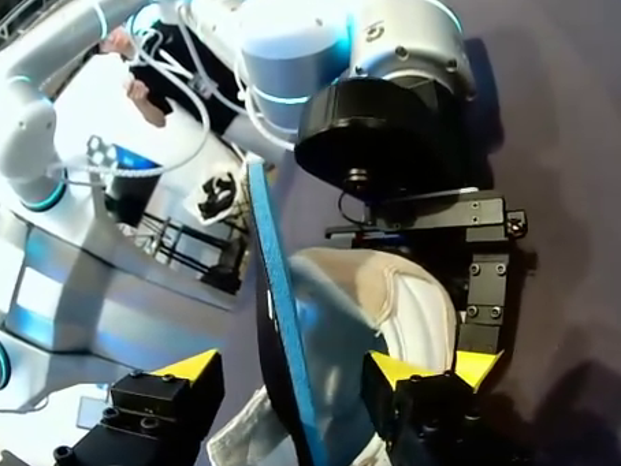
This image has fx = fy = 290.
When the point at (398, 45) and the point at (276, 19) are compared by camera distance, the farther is the point at (276, 19).
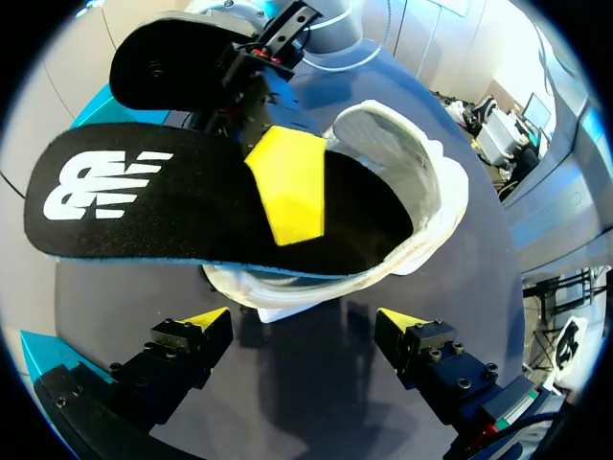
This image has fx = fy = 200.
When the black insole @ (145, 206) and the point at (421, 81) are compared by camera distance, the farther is the point at (421, 81).
